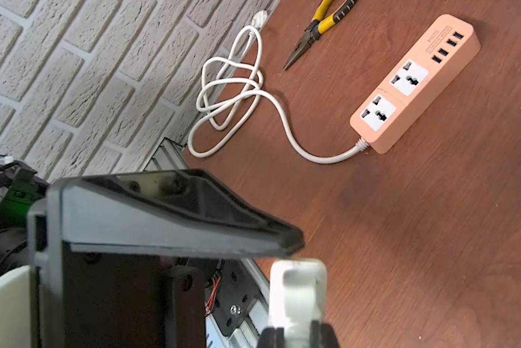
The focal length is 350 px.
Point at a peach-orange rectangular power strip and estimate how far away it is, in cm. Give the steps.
Location: (447, 45)
Edge pixels: (397, 64), (434, 98)
Apparent size = sqrt((434 - 397)**2 + (98 - 64)**2) = 50 px
Actual size ~ 5.6 cm
Distance from the camera = focal length * actual size / apparent size = 350 * 5.6 / 50 = 39.2 cm
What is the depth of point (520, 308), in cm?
28.7
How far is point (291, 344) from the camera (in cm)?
8.4
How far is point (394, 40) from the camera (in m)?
0.47
